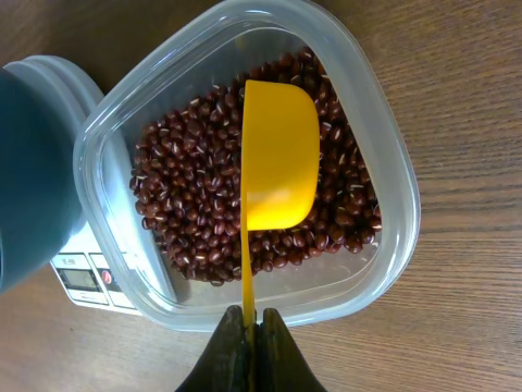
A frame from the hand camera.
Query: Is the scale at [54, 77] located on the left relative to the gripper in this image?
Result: Yes.
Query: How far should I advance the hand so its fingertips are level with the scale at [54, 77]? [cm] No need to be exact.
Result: About 18 centimetres.
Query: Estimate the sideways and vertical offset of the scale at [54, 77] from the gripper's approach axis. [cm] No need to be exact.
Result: Left: 14 centimetres, then up: 4 centimetres.
